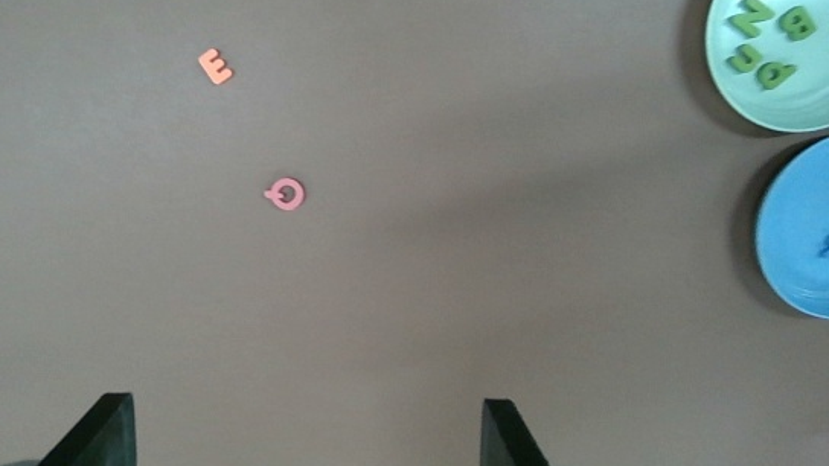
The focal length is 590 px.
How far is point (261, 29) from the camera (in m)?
0.58
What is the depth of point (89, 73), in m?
0.58
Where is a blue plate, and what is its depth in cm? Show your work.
Position in the image: (793, 217)
Endpoints: (792, 160), (792, 305)
Size in the image = 305 - 160 = 145 px
True size ~ 15.2 cm
Depth = focal length * true size / size in the image = 590 * 15.2 / 145 = 61.8 cm
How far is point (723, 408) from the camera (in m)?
0.65
